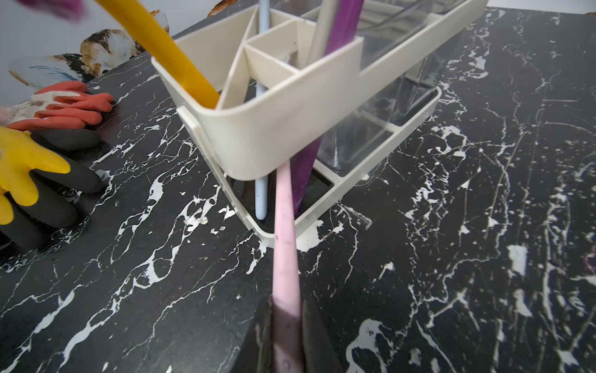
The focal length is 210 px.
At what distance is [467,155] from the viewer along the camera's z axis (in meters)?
0.187

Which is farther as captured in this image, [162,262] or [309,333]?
[162,262]

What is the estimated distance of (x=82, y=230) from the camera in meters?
0.188

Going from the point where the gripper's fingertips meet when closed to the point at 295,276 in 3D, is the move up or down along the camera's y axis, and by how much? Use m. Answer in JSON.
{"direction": "up", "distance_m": 0.018}

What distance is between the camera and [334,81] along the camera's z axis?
9.1cm

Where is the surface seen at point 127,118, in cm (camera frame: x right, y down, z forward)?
(-21.6, -8.7, 28.1)

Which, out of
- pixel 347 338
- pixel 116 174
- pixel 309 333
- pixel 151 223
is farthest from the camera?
pixel 116 174

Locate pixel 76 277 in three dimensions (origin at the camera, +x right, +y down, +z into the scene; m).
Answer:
(-0.167, 0.065, 0.165)

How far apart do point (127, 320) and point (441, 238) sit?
22.6 cm

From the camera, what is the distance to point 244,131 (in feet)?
0.247

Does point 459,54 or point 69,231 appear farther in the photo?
point 459,54

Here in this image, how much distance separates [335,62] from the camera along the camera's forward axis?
0.086m

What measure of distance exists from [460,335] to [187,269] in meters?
0.180

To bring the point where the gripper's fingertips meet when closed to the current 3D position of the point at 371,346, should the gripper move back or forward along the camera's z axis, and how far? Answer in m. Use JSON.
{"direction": "forward", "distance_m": 0.026}

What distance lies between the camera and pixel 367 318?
0.129 meters

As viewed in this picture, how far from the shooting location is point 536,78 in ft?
0.766

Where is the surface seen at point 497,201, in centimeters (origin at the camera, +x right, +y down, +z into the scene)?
(16.1, 0.9, 16.1)

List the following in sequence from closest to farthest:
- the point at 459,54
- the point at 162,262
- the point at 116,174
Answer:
1. the point at 162,262
2. the point at 116,174
3. the point at 459,54

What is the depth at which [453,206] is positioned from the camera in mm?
162

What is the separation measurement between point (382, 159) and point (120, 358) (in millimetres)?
238

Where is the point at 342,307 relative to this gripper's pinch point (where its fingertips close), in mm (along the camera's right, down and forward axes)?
(33, 20, 38)

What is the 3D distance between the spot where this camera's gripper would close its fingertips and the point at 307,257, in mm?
60

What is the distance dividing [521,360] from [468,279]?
0.128 ft

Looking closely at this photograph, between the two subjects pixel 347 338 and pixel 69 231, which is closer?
pixel 347 338

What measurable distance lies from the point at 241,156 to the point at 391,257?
12.5cm

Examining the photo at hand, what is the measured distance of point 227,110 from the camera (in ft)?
0.230

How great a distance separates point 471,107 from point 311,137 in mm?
224
